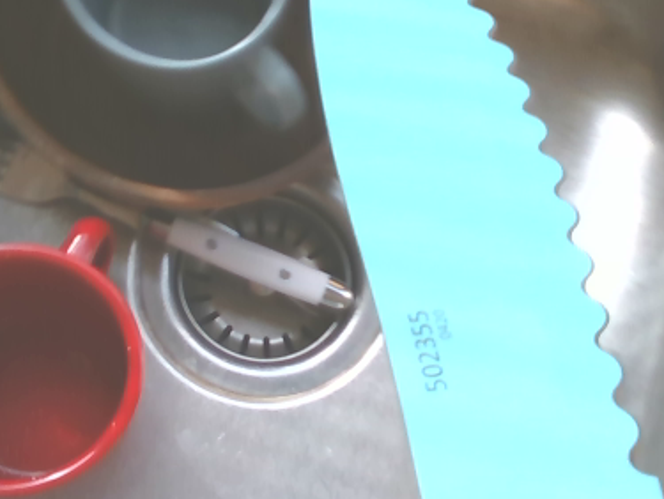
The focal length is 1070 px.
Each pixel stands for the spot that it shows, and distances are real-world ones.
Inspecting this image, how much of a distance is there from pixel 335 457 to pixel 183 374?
7.3 cm

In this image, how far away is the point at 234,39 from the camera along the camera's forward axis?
455 millimetres

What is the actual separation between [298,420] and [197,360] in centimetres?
5.0

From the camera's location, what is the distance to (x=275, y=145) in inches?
17.49

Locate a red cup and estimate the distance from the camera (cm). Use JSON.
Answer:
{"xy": [13, 367], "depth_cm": 44.5}

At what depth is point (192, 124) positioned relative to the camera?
44.4 cm

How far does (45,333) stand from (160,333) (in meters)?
0.048

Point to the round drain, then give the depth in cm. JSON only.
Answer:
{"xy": [261, 307], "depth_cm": 47.9}

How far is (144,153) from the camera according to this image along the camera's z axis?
441 millimetres

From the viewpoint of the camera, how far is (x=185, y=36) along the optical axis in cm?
45.5

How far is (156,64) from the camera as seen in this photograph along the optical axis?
38.2cm

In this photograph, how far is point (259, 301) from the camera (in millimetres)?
479

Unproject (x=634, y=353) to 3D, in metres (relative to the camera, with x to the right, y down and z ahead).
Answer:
(0.128, 0.044, 0.465)

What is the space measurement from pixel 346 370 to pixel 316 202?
78 millimetres

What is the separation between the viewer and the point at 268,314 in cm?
47.9

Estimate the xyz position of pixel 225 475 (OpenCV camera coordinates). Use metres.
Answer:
(-0.044, 0.094, 0.446)
